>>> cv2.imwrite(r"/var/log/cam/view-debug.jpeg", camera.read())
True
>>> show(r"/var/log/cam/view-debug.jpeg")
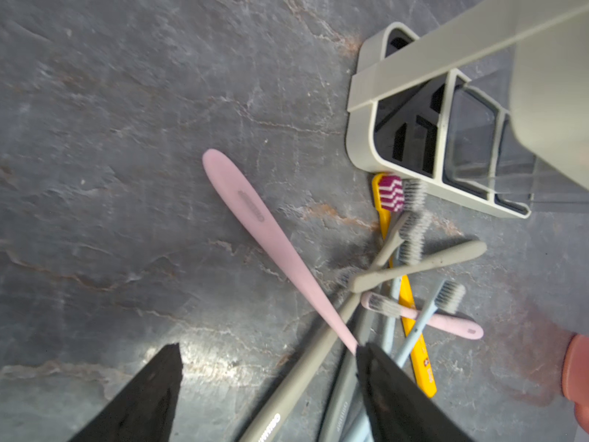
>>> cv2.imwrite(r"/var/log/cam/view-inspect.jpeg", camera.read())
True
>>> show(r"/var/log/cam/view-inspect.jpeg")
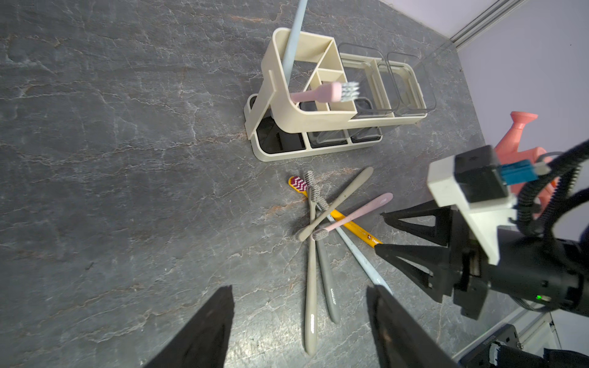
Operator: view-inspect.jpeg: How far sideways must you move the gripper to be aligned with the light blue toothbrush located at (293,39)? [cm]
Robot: Left: 0.3 centimeters.
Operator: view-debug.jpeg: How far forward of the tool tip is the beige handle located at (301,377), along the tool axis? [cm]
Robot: ~2.7 centimeters.
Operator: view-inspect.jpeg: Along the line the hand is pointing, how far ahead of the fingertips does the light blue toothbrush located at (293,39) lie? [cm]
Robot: ~15.9 centimeters.
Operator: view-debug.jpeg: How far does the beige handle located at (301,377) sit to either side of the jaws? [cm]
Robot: Right: 2.1 centimeters.
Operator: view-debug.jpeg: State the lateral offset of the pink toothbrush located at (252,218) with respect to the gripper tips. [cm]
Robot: Left: 0.6 centimeters.
